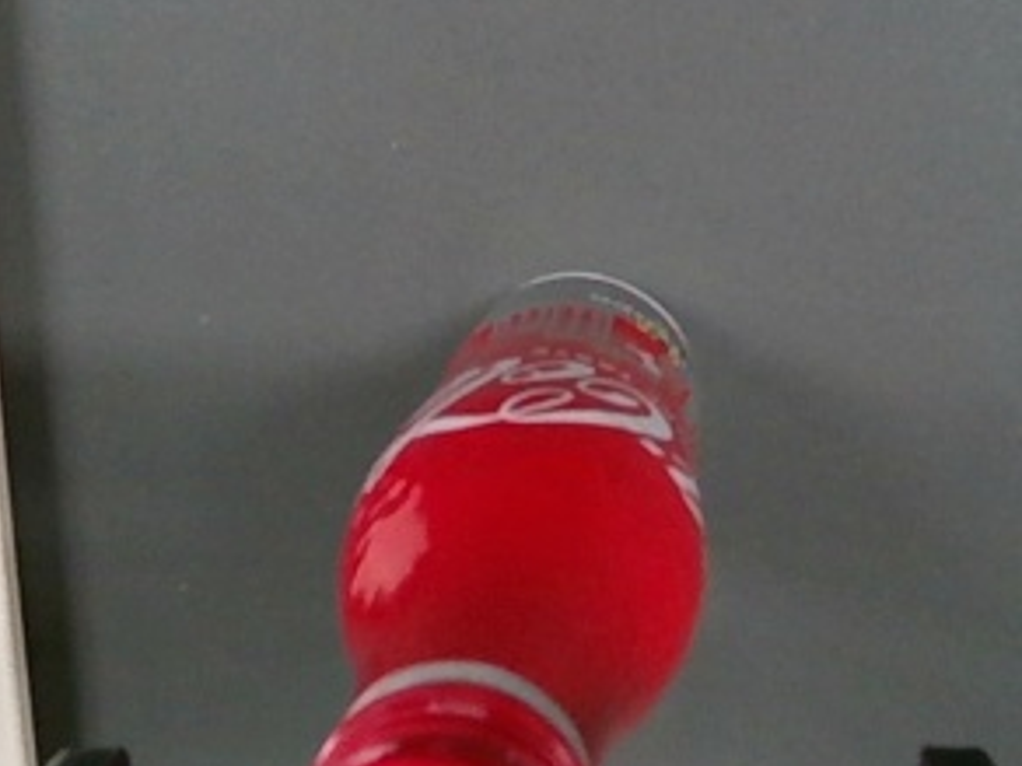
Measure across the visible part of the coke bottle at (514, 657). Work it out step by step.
True size ~ 4.3 cm
Edge pixels: (339, 599), (648, 702)
Size in pixels = sqrt((648 - 339)**2 + (702 - 599)**2) = 326 px
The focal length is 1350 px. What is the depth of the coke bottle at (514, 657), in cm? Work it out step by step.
Depth = focal length * true size / size in pixels = 1350 * 4.3 / 326 = 17.8 cm
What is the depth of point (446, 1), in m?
0.28
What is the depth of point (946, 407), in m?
0.30
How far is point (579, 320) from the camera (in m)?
0.26
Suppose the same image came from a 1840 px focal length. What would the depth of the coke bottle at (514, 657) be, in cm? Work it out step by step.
Depth = focal length * true size / size in pixels = 1840 * 4.3 / 326 = 24.3 cm
